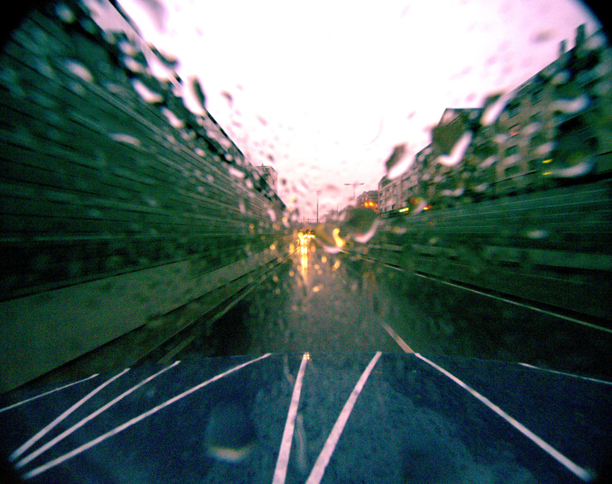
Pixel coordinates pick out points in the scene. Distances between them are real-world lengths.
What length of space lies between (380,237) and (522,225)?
28094 millimetres

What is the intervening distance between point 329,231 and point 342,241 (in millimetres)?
25007

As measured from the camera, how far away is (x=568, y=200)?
453 inches

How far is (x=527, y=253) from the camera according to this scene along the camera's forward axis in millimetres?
13681

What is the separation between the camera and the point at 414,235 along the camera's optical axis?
28405 millimetres

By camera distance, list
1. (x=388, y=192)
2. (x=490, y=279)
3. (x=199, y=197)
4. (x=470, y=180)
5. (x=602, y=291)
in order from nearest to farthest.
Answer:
1. (x=199, y=197)
2. (x=602, y=291)
3. (x=490, y=279)
4. (x=470, y=180)
5. (x=388, y=192)

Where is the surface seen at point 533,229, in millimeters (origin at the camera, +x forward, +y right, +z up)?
(13386, 14077, 902)

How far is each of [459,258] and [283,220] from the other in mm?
17778

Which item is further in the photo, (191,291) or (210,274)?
(210,274)

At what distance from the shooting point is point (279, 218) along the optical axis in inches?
845

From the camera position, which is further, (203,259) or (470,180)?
(470,180)

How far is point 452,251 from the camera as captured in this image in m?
20.9

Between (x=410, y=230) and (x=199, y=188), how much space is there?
97.0 ft

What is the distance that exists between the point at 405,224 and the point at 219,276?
98.4 feet

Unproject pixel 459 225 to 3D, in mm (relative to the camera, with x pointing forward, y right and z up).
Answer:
(20031, 14181, 1793)

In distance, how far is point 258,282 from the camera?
923 cm

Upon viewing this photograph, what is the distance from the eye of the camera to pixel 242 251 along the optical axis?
30.7ft

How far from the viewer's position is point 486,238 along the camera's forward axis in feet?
55.3

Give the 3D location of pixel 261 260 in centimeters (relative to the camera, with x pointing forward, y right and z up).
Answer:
(1278, -270, -95)

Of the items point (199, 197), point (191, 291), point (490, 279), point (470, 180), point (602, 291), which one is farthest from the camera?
point (470, 180)

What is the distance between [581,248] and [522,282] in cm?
380

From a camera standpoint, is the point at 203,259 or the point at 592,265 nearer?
the point at 203,259

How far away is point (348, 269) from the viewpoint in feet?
42.7
